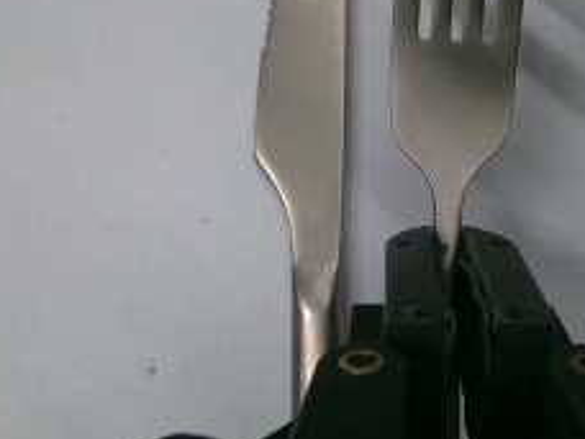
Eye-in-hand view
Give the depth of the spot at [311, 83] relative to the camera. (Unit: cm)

Approximately 13.3 cm

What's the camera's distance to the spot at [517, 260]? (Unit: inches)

Approximately 3.3 in

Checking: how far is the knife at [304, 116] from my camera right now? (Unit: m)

Approximately 0.132 m

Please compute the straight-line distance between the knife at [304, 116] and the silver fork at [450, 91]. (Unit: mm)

Approximately 46 mm

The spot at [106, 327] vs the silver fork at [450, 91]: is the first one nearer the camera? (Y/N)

N

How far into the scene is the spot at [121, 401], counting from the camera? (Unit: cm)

Approximately 13.4 cm

